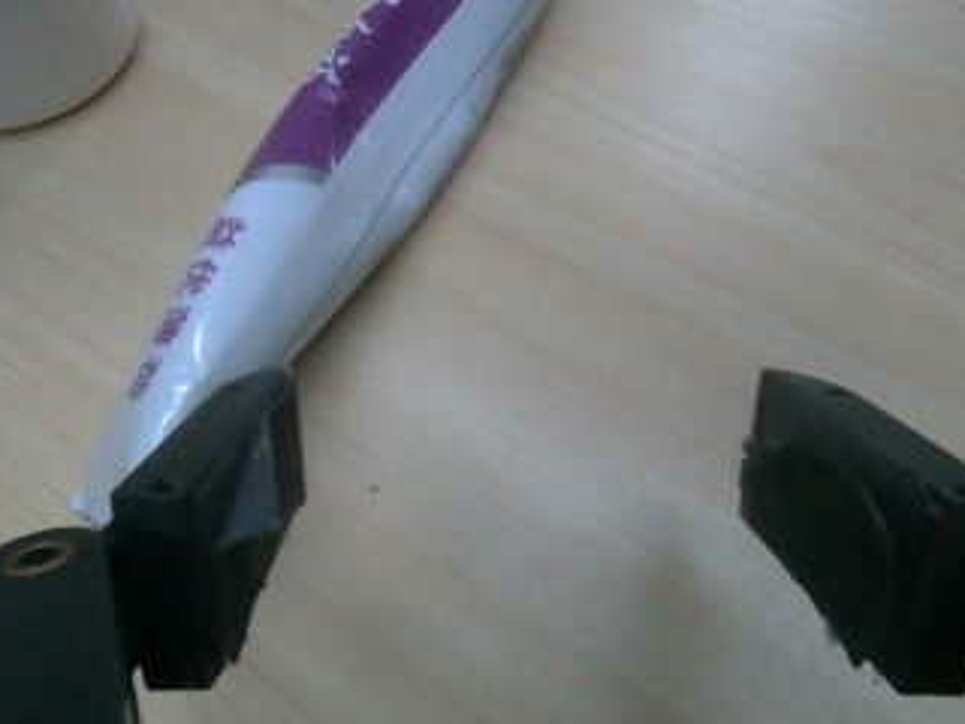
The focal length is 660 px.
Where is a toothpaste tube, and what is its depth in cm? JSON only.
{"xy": [369, 137], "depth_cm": 14.2}
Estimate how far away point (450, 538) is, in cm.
12.7
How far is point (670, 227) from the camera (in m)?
0.159
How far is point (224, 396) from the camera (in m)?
0.085
